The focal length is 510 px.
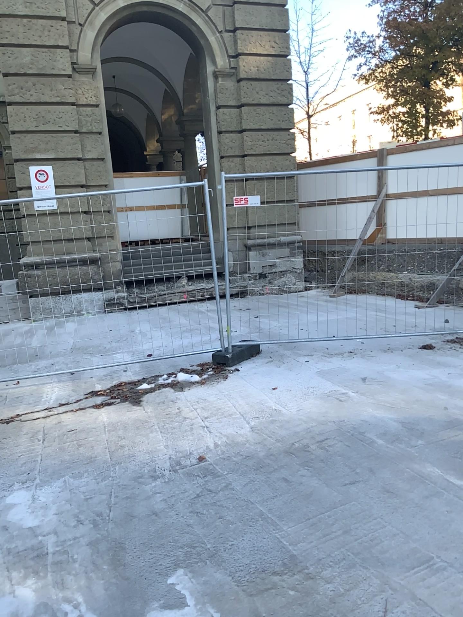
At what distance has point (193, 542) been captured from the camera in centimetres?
248

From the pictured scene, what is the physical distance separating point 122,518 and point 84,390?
2.40 meters

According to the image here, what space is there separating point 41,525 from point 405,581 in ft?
6.11

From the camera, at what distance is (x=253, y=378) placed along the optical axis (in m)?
4.98

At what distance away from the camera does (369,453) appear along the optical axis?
3.17 metres

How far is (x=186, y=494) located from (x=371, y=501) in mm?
1029

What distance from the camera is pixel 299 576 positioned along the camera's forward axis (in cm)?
217

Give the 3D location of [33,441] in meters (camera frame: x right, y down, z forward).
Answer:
(-1.50, 1.07, 3.91)

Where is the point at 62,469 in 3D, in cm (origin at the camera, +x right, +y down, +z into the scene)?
(-111, 111, 338)

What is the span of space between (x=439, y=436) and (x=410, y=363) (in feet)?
5.56

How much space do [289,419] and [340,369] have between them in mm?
1313

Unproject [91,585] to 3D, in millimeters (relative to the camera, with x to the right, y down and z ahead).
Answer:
(-611, 1251, 2252)

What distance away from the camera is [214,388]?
4.80 m

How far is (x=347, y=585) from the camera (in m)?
2.08

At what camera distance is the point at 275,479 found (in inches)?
118

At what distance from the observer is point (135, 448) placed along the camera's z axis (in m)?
3.62

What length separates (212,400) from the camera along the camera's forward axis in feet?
14.7
